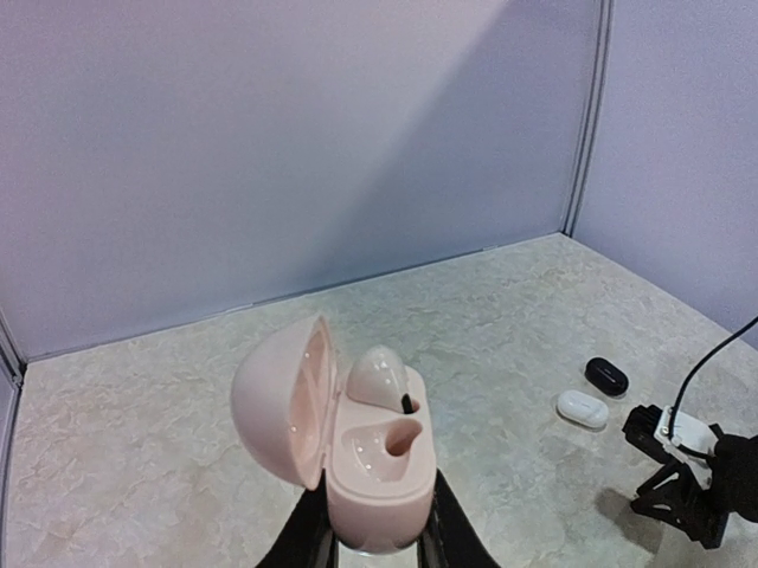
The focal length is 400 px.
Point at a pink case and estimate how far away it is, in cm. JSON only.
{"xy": [299, 425], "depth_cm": 6.8}
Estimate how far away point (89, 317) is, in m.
0.481
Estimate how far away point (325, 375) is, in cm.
8.7
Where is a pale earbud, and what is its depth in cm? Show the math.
Position in the image: (377, 379)
Opposite edges: (351, 369), (407, 383)
Apparent span = √((407 − 351)² + (383 − 369)²) = 58 px
Real span ≈ 1.3 cm
Distance = focal length × real span / apparent span = 400 × 1.3 / 58 = 9.0 cm
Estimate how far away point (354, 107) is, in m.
0.549
